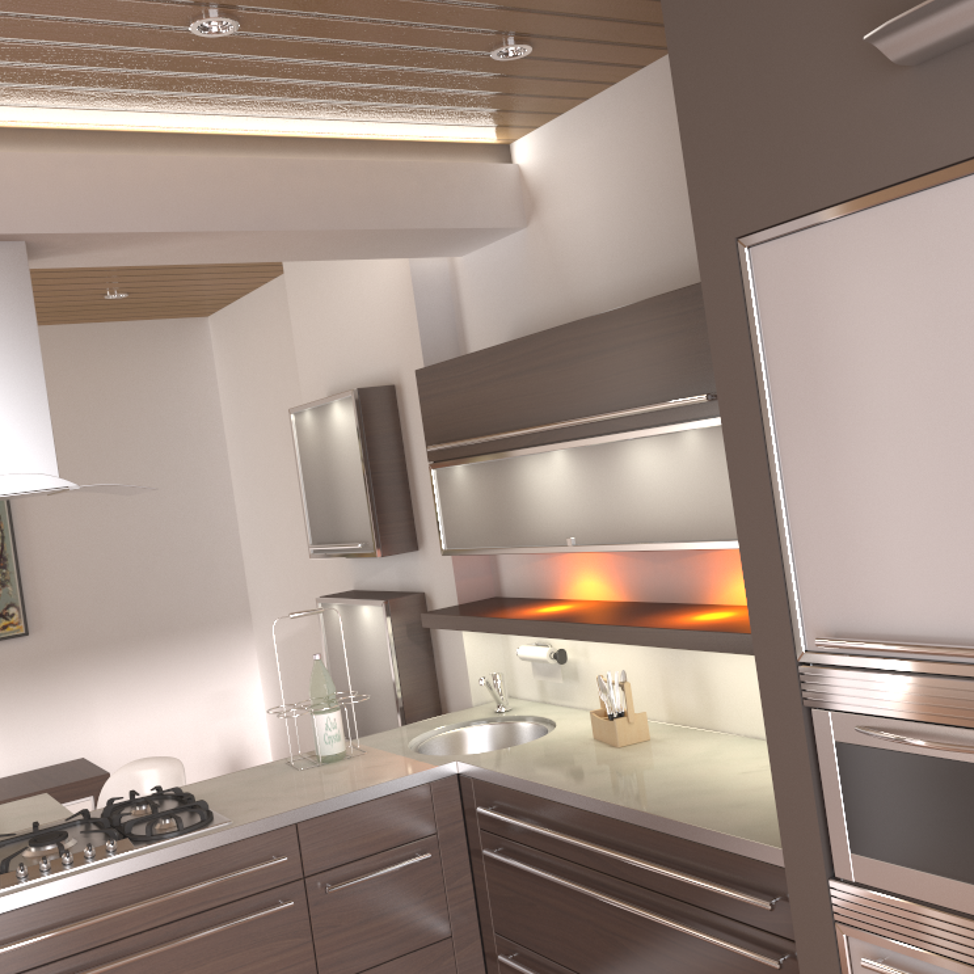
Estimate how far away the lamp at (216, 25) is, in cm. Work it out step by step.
Edges: (189, 29), (238, 23)
Real size ≈ 10.4 cm
Size in pixels = √((238 − 189)² + (29 − 23)²) = 49 px
Focal length ≈ 1160 px
Depth = focal length × real size / size in pixels = 1160 × 10.4 / 49 = 246.2 cm
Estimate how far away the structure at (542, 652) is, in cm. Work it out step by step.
Edges: (516, 649), (567, 655)
Real size ≈ 16.3 cm
Size in pixels = √((567 − 516)² + (655 − 649)²) = 51 px
Depth = focal length × real size / size in pixels = 1160 × 16.3 / 51 = 370.7 cm
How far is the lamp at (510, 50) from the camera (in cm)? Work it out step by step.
Edges: (489, 52), (532, 52)
Real size ≈ 10.3 cm
Size in pixels = 532 − 489 = 43 px
Depth = focal length × real size / size in pixels = 1160 × 10.3 / 43 = 277.9 cm
